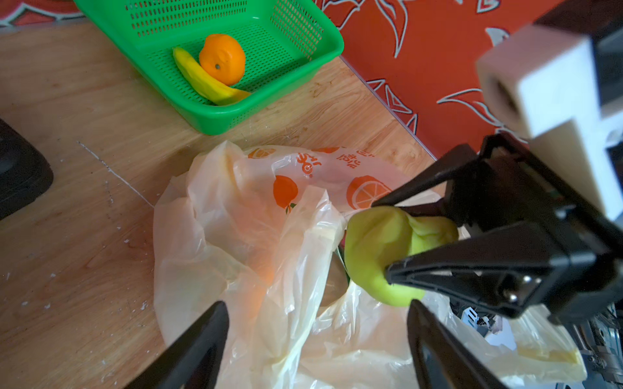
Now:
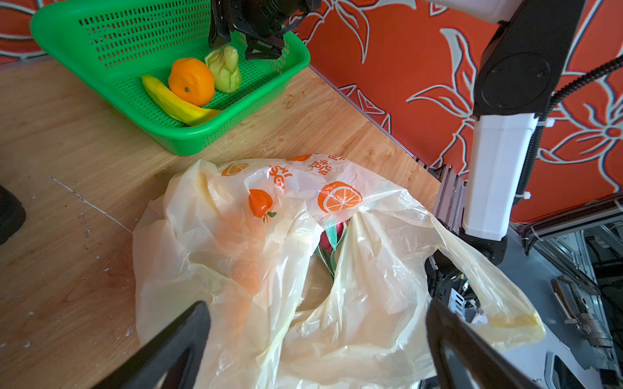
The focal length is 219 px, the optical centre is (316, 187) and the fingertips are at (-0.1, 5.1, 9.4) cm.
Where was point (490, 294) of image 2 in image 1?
[524, 323]
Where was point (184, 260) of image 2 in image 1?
[200, 241]
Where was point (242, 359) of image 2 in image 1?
[255, 359]
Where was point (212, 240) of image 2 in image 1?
[231, 224]
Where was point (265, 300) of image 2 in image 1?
[280, 296]
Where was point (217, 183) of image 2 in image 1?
[243, 165]
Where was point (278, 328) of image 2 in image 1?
[297, 337]
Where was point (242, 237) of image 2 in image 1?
[262, 225]
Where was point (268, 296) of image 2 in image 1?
[283, 291]
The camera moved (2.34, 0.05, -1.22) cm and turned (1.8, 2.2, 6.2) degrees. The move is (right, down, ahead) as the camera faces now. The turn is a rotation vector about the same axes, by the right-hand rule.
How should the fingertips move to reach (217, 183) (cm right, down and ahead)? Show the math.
Match in image 1: (243, 165)
Lens distortion: small
With the camera's turn undone = (243, 165) rotated by (-1.8, -2.2, -6.2) degrees = (232, 180)
Parallax in x = 232 - 217 = 15 px
Pixels from centre = 232 - 316 = -84 px
Depth = (focal length × move right - pixels from centre × move ahead) / parallax = (219 × 2.34 - (-84) × (-1.22)) / 15 = (512.46 - 102.48) / 15 = 409.98 / 15 = 27.3 cm
Right of the camera = (x - centre x) × depth / focal length = (217 - 316) × 27.3 / 219 = -12.3 cm
Down from the camera = (y - centre y) × depth / focal length = (183 - 187) × 27.3 / 219 = -0.5 cm
From the fingertips = (right, down, depth) - fingertips = (-12.3, -0.5, 27.3) - (-0.1, 5.1, 9.4) = (-12.2, -5.6, 17.9) cm
Between the fingers? no
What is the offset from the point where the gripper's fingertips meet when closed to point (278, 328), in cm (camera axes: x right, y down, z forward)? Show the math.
Match in image 1: (297, 337)
Lens distortion: small
With the camera's turn undone = (297, 337) rotated by (-1.8, -2.2, -6.2) degrees = (305, 349)
Parallax in x = 305 - 278 = 27 px
Pixels from centre = 305 - 316 = -11 px
Depth = (focal length × move right - pixels from centre × move ahead) / parallax = (219 × 2.34 - (-11) × (-1.22)) / 27 = (512.46 - 13.42) / 27 = 499.04 / 27 = 18.5 cm
Right of the camera ≈ -3.2 cm
Down from the camera ≈ 11.2 cm
From the fingertips = (right, down, depth) - fingertips = (-3.2, 11.2, 18.5) - (-0.1, 5.1, 9.4) = (-3.1, 6.1, 9.1) cm
Between the fingers? no
